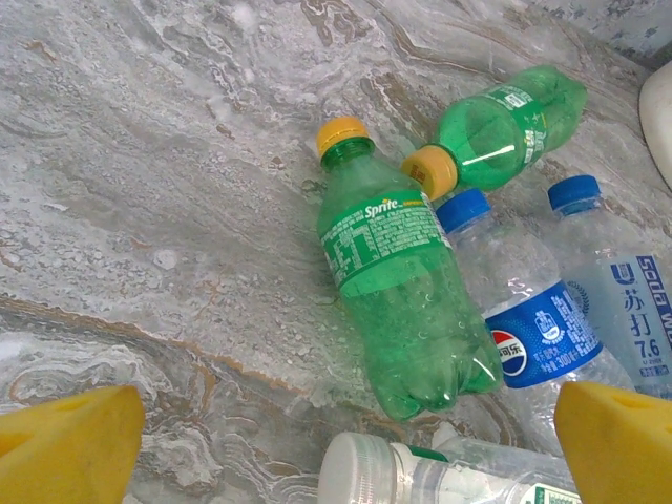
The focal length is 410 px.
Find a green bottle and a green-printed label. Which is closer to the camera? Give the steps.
Green bottle: at (431, 352), depth: about 17.2 cm
Green-printed label: at (523, 107), depth: about 24.9 cm
Depths: 17.2 < 24.9
Closer: green bottle
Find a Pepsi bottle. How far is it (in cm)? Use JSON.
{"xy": [549, 347], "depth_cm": 21.0}
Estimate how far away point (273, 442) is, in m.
0.193
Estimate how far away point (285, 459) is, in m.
0.193
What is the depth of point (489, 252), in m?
0.231
